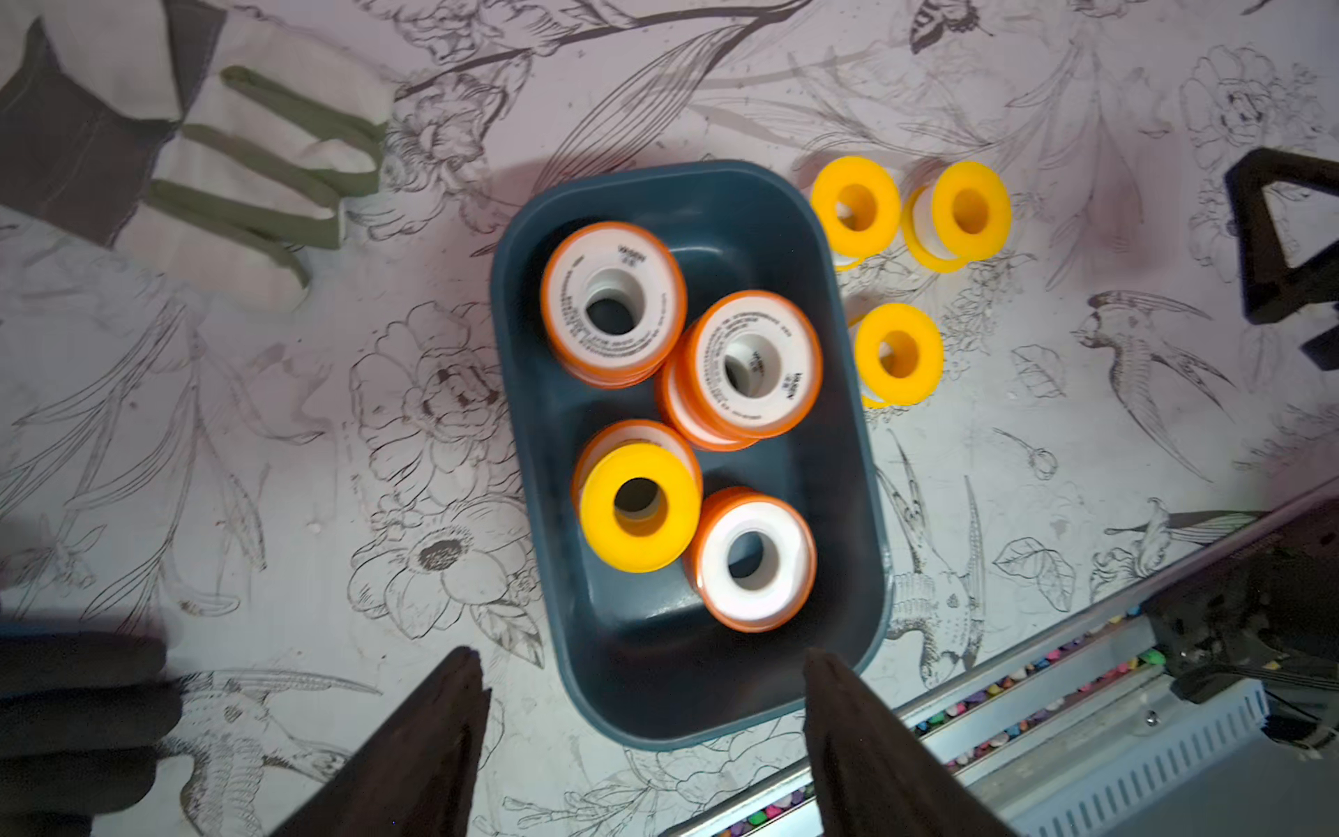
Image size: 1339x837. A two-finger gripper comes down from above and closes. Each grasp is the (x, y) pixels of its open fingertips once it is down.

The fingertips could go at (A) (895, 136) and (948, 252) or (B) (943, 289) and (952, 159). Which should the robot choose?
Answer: B

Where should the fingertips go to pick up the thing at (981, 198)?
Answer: [[921, 167], [976, 281]]

